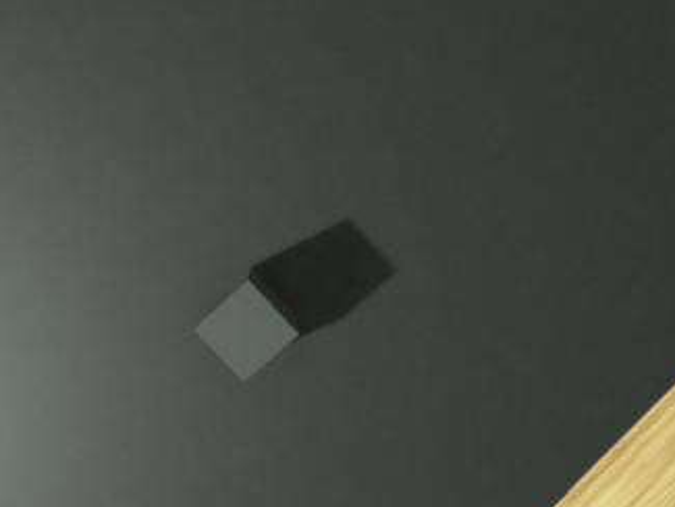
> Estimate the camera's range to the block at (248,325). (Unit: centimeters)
33.6 cm
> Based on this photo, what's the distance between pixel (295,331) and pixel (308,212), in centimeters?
5.2 cm
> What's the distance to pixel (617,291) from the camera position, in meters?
0.373 m
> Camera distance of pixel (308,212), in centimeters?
35.9 cm
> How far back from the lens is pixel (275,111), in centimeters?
35.2 cm
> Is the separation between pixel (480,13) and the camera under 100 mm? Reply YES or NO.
NO
